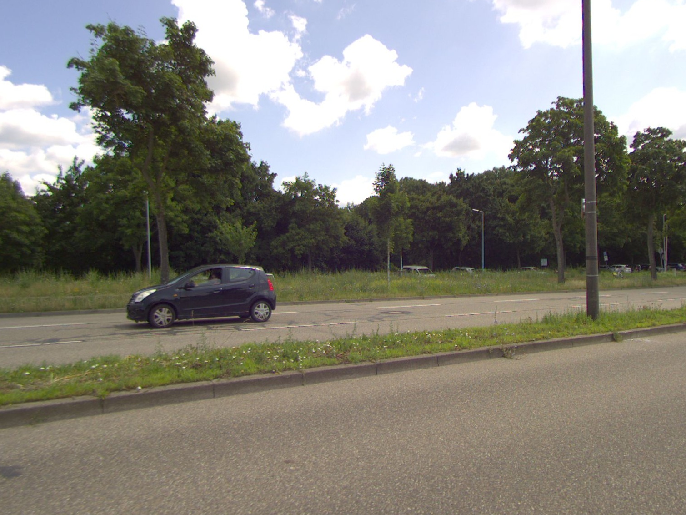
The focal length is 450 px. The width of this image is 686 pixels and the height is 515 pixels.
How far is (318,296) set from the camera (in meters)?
18.9

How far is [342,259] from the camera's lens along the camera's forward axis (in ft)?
166

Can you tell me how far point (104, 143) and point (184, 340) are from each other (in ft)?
30.4

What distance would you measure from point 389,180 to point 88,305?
13.4m

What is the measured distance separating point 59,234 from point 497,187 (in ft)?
178

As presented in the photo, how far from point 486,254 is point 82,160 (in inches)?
1933

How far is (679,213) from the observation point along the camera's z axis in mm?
43382

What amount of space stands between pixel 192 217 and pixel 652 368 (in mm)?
35135

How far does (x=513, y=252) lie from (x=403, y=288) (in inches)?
1814

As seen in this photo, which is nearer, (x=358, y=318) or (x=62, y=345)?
(x=62, y=345)

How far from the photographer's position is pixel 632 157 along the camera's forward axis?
34000 millimetres

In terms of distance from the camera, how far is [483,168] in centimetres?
7612

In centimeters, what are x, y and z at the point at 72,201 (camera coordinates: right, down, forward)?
(-2176, -434, 3671)

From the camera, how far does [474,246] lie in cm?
5731

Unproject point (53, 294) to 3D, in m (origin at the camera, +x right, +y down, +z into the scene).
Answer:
(-10.25, 1.27, 16.17)

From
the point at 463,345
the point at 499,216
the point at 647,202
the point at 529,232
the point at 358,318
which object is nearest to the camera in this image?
the point at 463,345

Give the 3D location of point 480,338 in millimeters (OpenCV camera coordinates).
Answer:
(2178, 1225, 7022)

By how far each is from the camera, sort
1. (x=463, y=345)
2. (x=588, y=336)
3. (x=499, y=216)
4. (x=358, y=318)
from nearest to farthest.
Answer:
(x=463, y=345)
(x=588, y=336)
(x=358, y=318)
(x=499, y=216)

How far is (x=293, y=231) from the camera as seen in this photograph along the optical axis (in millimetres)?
39183

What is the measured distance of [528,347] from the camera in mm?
7027

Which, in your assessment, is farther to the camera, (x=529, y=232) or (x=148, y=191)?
(x=529, y=232)

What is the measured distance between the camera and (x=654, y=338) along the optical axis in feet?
26.6

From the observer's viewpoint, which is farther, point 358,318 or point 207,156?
point 207,156
